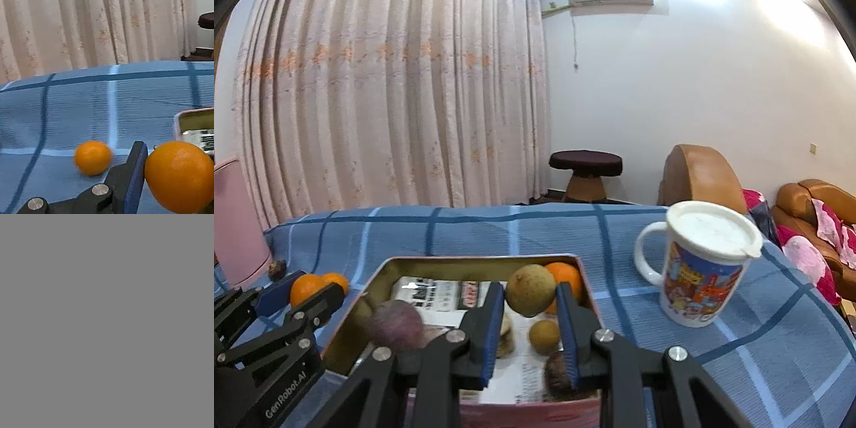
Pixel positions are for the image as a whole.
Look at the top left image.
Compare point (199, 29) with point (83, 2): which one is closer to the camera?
point (83, 2)
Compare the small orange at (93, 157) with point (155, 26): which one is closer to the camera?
the small orange at (93, 157)
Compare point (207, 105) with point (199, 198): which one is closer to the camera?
point (199, 198)
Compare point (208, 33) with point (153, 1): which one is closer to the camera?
point (153, 1)
